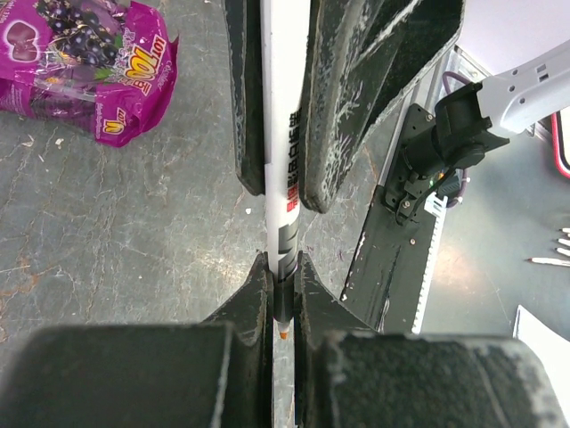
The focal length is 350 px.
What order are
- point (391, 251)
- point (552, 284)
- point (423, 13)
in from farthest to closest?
point (552, 284) → point (391, 251) → point (423, 13)

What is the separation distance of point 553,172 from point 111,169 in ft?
2.653

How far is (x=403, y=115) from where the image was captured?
1.846ft

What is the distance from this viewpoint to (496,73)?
0.696 metres

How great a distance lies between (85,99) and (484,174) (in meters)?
0.608

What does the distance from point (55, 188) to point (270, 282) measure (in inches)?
12.19

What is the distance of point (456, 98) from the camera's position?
423mm

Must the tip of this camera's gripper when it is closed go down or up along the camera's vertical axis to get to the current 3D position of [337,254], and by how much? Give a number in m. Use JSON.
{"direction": "down", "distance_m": 0.031}

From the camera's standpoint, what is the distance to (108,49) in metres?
0.326

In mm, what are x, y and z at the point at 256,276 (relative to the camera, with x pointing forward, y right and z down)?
(113, -11, 20)

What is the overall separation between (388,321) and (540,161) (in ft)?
1.695

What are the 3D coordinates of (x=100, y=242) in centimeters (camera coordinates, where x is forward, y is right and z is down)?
(33.6, -18.4, 2.7)

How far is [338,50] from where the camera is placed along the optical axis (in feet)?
0.250

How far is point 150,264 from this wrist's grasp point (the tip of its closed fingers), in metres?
0.246

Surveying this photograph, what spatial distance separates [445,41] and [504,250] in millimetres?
584

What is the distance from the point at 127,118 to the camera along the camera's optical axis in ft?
1.072

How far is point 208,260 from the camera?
37.7cm

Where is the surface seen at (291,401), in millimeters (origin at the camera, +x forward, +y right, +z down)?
(376, 1, 202)

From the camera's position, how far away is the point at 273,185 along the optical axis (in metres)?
0.094

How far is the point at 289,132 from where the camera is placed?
3.36 inches

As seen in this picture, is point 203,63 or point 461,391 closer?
point 461,391

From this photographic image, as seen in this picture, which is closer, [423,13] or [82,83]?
[423,13]

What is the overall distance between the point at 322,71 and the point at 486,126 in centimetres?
38.1

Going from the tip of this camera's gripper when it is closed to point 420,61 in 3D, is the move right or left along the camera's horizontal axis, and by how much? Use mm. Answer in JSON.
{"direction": "right", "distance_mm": 43}

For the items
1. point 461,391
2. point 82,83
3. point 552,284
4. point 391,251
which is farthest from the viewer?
point 552,284

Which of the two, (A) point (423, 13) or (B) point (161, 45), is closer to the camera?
(A) point (423, 13)

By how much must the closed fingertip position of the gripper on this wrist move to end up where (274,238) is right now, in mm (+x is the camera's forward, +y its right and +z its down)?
(-41, -3, -12)
